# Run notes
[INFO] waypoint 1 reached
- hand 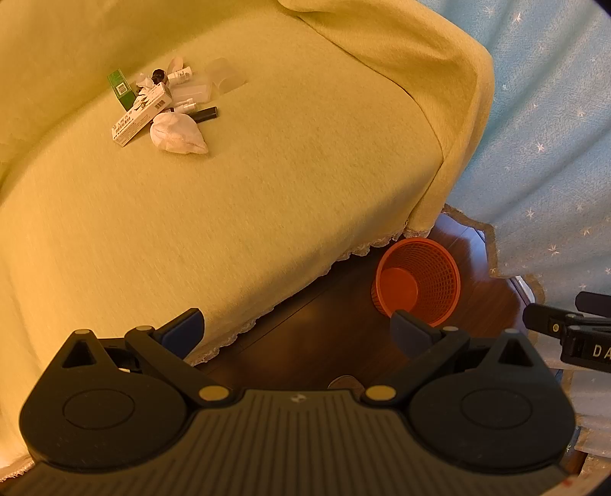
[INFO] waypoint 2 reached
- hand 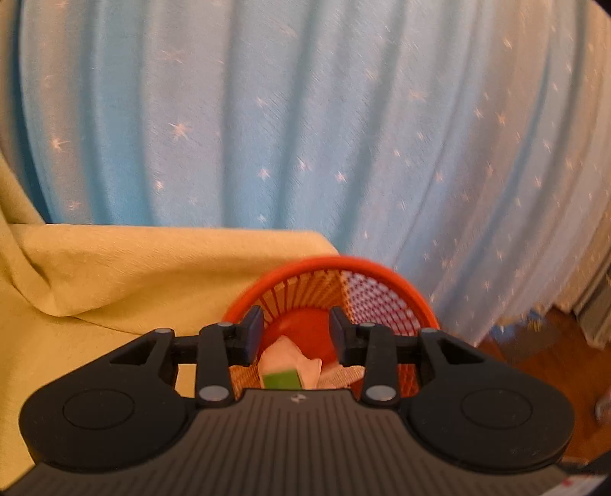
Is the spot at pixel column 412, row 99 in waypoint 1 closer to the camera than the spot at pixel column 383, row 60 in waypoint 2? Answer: No.
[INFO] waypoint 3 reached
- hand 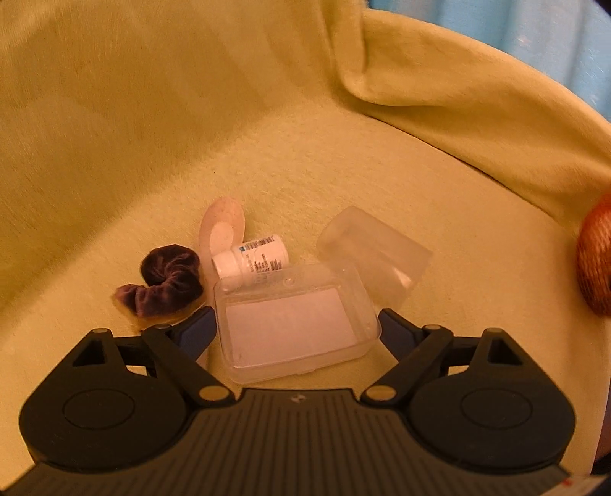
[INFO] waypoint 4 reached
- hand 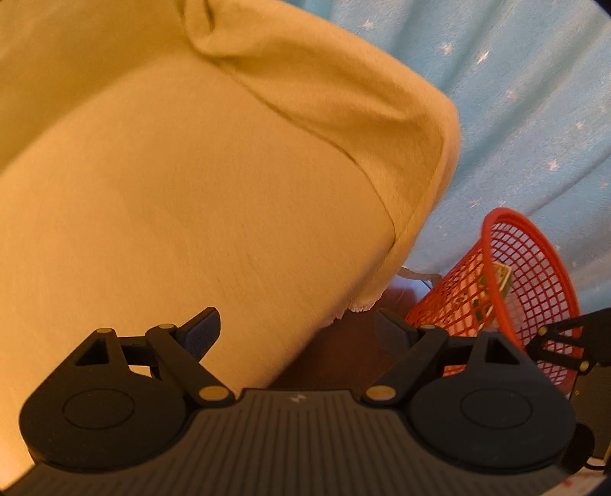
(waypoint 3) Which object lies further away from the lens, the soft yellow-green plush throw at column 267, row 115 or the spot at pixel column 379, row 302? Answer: The soft yellow-green plush throw at column 267, row 115.
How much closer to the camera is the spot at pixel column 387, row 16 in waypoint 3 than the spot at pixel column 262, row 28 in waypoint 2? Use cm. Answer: 5.8 centimeters.
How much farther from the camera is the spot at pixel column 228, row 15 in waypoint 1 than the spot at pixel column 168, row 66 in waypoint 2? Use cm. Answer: 18.7 centimeters.
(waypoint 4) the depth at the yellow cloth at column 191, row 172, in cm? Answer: 35.1 centimeters.
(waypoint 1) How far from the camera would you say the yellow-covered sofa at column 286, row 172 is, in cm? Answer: 40.9 centimeters.
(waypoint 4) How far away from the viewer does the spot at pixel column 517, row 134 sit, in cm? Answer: 31.8 centimeters.
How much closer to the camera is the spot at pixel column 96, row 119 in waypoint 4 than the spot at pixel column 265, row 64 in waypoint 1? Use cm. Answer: 12.8 centimeters.
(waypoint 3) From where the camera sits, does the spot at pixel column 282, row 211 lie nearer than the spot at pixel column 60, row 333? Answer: No.
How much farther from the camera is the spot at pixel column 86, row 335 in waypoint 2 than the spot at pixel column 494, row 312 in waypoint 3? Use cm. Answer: 18.1 centimeters.
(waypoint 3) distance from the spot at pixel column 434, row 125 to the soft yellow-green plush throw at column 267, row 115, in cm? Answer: 22.8 centimeters.
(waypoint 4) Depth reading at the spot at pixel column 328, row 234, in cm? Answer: 35.9 centimeters.
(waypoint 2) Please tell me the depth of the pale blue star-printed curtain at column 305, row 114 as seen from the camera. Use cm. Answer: 43.6 centimeters.
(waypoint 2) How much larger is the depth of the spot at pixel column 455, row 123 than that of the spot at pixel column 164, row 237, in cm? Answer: 10.4 centimeters.
